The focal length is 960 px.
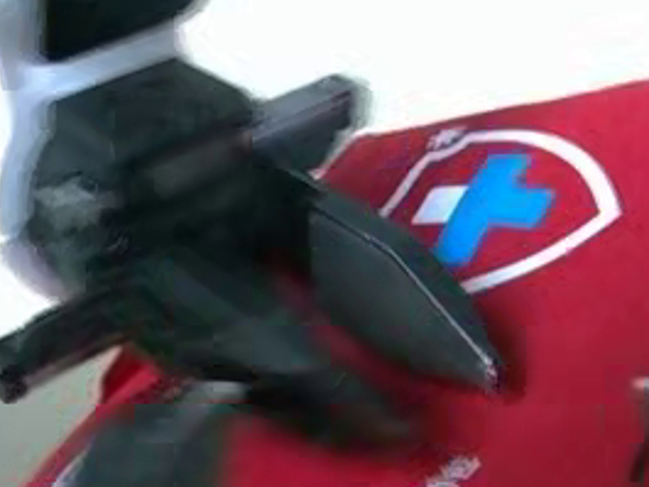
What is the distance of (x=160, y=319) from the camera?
0.187 metres

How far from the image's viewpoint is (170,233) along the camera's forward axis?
0.209 metres

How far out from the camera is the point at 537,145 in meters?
0.223

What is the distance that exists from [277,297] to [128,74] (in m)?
0.069

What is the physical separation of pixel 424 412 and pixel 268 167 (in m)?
0.071

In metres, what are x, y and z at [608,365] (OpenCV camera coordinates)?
(0.053, 0.023, 0.174)

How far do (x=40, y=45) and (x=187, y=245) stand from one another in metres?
0.051

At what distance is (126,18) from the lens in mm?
210

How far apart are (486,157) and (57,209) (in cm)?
9.9

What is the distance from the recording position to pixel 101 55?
213mm

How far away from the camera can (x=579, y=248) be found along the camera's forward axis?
0.645ft

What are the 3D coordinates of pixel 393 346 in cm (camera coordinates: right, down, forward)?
(1.4, 2.1, 19.1)

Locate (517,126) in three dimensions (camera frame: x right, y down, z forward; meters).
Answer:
(0.046, -0.028, 0.232)

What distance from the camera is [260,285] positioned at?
191mm

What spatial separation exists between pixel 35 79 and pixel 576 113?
0.122 metres

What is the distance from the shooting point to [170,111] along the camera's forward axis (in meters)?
0.211

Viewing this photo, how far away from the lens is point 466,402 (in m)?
0.177
